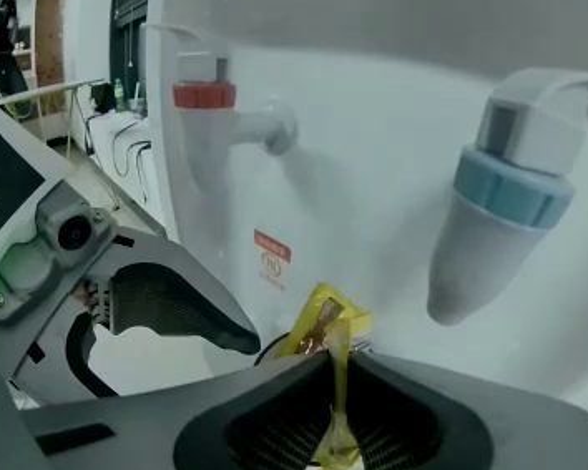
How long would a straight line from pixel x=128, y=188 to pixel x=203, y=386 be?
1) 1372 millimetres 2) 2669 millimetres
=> 1
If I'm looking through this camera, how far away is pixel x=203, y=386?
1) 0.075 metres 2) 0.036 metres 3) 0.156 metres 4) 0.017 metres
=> 1
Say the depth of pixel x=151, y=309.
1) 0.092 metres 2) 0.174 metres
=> 2
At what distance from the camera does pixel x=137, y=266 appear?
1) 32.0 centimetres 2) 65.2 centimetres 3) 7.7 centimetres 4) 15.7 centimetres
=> 4
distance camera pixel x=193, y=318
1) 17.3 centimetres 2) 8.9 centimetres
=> 1
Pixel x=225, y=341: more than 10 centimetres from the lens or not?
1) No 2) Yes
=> 2
